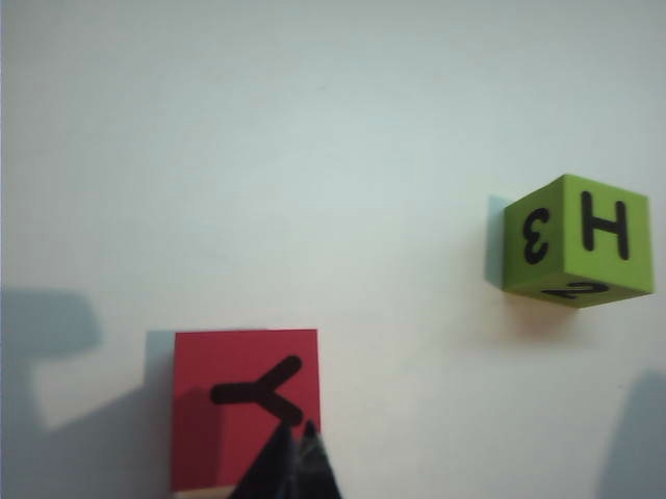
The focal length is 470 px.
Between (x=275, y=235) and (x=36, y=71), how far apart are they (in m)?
0.137

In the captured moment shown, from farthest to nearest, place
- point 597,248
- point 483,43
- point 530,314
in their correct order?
1. point 483,43
2. point 530,314
3. point 597,248

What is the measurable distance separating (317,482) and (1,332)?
177mm

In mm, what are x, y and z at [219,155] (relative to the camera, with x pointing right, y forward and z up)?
(-62, 238, 48)

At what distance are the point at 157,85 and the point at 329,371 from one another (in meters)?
0.166

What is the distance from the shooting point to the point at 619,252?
0.226 m

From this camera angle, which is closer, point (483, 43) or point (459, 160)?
point (459, 160)

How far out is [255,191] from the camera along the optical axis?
0.238m

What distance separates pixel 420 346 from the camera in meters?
0.239

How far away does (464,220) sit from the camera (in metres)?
0.267

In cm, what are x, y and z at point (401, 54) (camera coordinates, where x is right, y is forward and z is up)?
(3.6, 28.8, 11.9)

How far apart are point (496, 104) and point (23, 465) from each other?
0.998 feet

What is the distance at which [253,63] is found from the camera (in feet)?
0.847

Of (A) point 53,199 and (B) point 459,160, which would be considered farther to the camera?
(B) point 459,160

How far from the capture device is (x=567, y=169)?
11.74 inches

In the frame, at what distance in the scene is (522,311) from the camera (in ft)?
0.857

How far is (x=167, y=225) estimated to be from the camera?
0.728ft

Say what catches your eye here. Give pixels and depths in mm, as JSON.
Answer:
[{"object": "white table", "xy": [313, 156], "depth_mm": 253}, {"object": "green block", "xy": [580, 242], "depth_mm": 222}]
